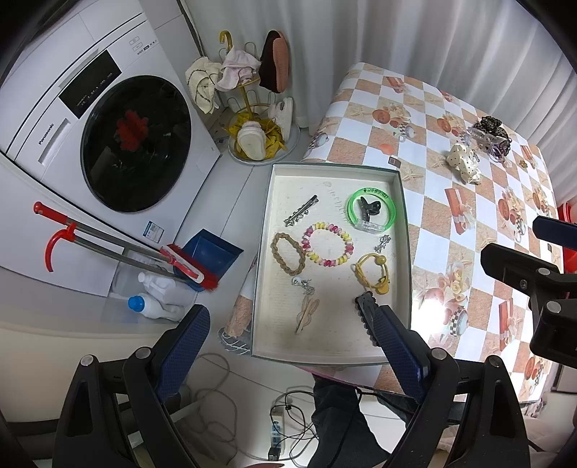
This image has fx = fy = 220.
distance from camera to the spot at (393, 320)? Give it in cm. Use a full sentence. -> From the viewpoint of this photo, the spot at (393, 320) is 8.8 cm away.
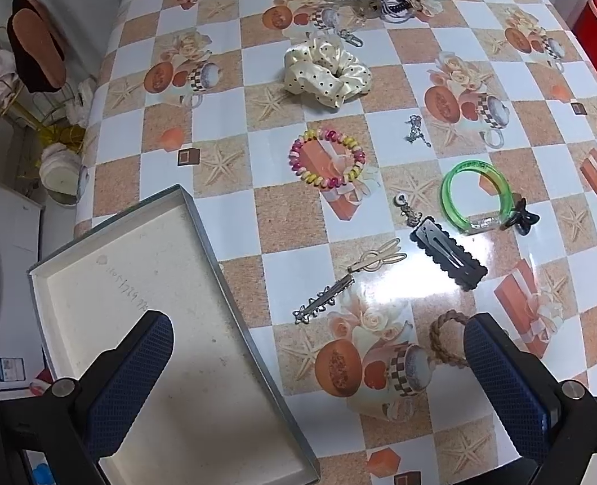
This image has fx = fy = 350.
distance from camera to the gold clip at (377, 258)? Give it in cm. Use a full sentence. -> From the viewpoint of this photo, the gold clip at (377, 258) is 31.7 cm away.
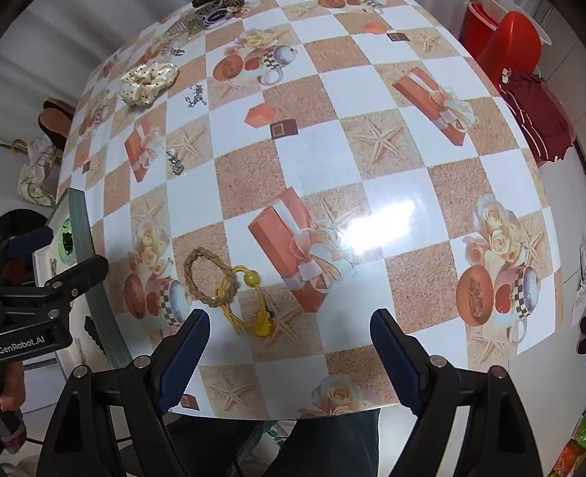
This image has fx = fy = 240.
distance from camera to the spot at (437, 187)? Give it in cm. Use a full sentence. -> From the viewpoint of this photo, the spot at (437, 187) is 18.0 cm away.
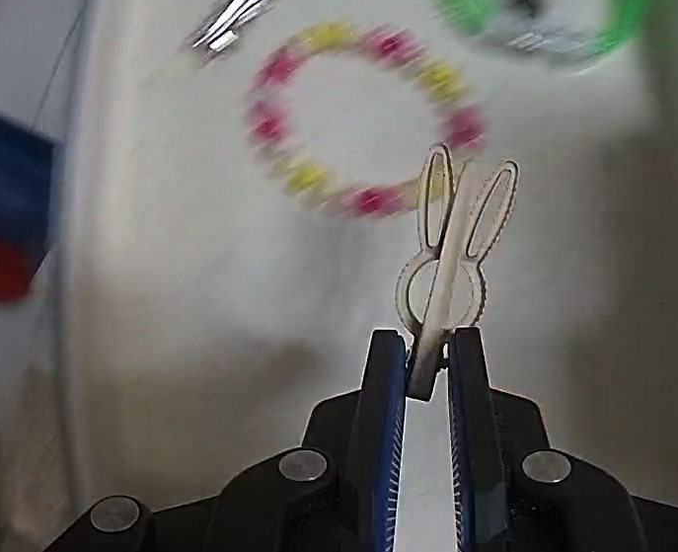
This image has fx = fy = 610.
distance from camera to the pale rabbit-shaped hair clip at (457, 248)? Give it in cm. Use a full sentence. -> From the viewpoint of this photo, the pale rabbit-shaped hair clip at (457, 248) is 13.4 cm away.
